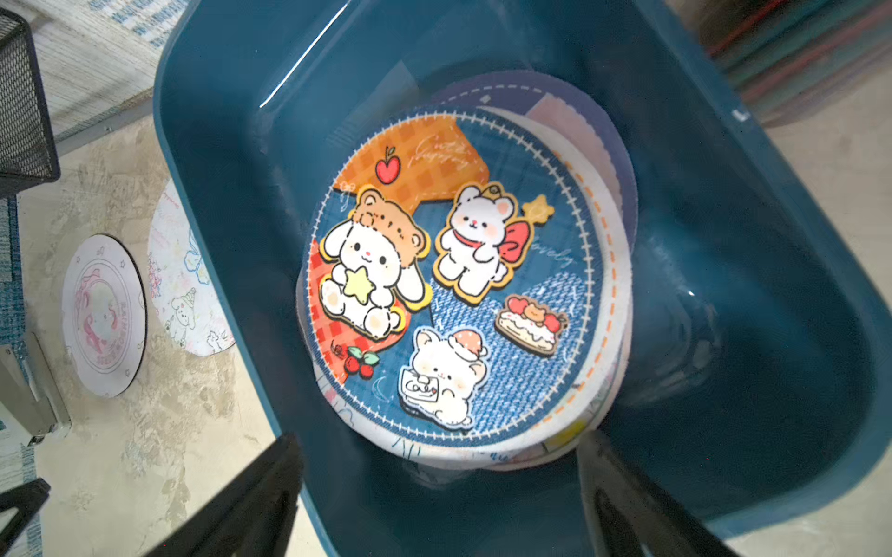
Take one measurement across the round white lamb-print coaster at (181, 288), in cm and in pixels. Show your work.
True span ≈ 15.6 cm
Edges: (153, 217), (206, 355)
Apparent span = sqrt((206 - 153)^2 + (355 - 217)^2) = 148 px
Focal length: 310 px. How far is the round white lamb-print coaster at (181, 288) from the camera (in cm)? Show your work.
Depth = focal length * true span / apparent span = 310 * 15.6 / 148 = 32.7 cm
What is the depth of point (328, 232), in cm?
20.3
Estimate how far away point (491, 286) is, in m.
0.165
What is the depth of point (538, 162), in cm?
15.7
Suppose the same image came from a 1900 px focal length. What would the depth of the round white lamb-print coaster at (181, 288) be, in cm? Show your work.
Depth = focal length * true span / apparent span = 1900 * 15.6 / 148 = 200.3 cm
